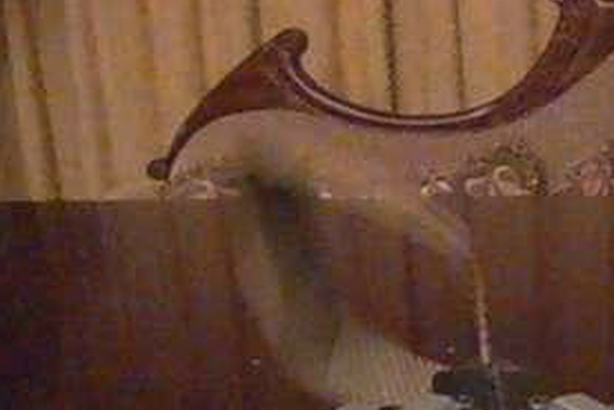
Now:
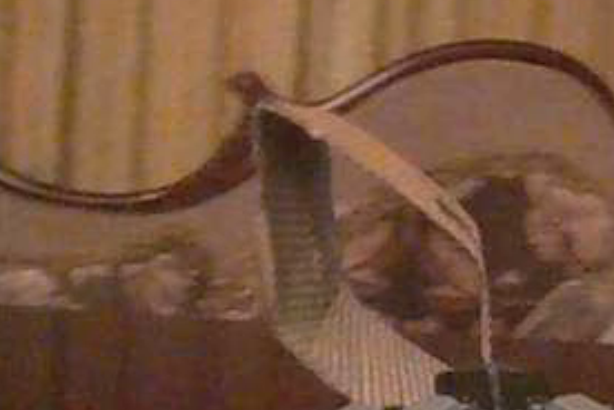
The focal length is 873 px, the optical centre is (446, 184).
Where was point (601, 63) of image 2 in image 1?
out of view
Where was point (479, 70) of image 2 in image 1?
out of view
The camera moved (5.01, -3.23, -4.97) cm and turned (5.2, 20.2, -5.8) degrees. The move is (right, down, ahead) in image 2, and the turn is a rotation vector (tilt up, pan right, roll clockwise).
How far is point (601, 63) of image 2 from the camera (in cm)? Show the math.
Same point in image 1: out of view, so can't triangulate
Depth ≈ 229.7 cm
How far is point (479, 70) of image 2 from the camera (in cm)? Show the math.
Same point in image 1: out of view, so can't triangulate
Depth ≈ 171.9 cm
